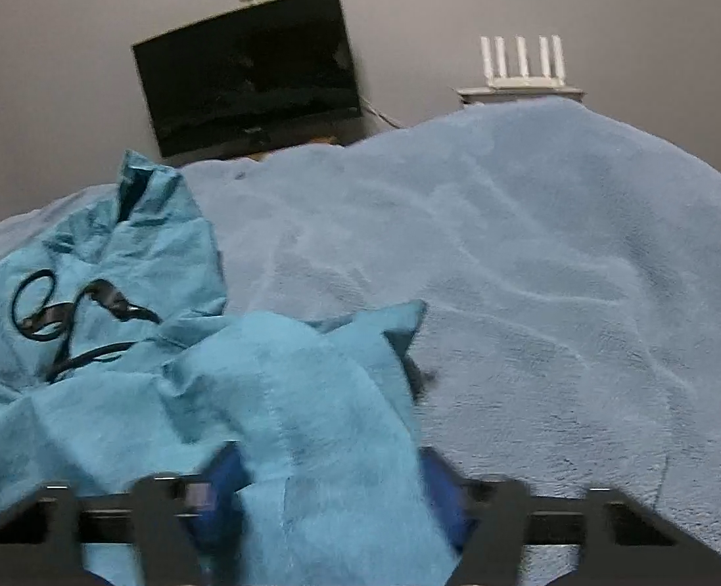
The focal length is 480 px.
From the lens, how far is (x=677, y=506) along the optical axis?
0.522 feet

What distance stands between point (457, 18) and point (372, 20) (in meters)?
0.308

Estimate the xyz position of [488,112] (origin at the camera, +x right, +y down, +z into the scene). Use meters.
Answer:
(0.181, -0.257, 0.644)

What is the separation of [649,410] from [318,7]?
5.628 ft

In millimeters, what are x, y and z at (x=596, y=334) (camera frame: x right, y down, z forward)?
(141, 22, 268)

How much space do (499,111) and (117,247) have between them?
508 millimetres

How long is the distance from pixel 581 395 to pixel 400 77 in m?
1.708

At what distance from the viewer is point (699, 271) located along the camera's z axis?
0.299 metres

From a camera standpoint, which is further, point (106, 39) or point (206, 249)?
point (106, 39)

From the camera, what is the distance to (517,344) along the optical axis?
27.6cm

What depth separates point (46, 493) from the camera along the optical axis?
0.075 m

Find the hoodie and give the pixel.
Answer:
[129, 406]

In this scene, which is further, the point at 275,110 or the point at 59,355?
the point at 275,110

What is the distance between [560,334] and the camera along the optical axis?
278 millimetres

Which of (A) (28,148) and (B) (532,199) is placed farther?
(A) (28,148)

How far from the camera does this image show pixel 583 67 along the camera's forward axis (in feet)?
5.161

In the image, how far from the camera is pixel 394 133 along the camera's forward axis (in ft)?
2.487

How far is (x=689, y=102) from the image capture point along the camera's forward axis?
1.530 meters
